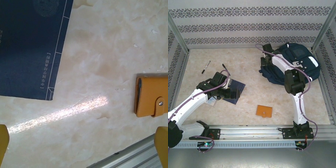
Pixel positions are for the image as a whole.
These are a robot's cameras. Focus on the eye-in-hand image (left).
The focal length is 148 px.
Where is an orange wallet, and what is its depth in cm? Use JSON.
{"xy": [157, 95], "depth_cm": 28.3}
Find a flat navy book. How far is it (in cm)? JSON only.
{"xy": [19, 37], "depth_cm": 17.8}
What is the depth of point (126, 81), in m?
0.268
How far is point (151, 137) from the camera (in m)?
0.319
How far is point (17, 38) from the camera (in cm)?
17.7
